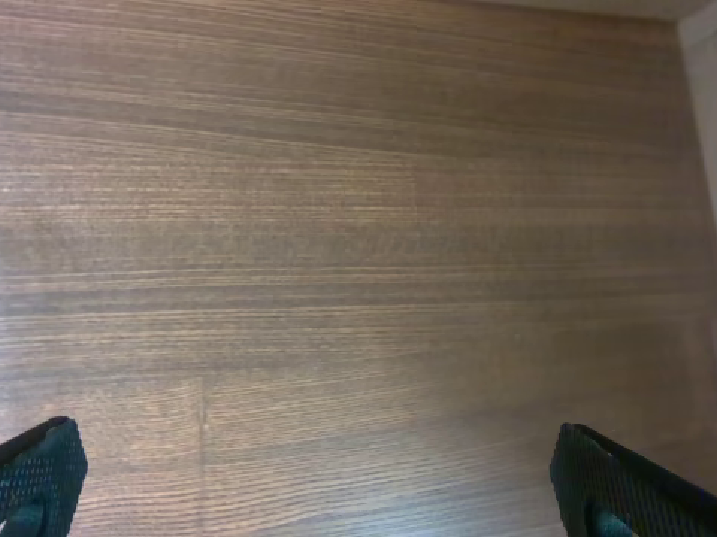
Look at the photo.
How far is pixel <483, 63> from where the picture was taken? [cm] 42.2 centimeters or so.
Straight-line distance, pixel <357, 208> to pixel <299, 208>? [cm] Around 4.5 centimeters.
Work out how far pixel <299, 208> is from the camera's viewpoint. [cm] Approximately 34.6 centimeters.
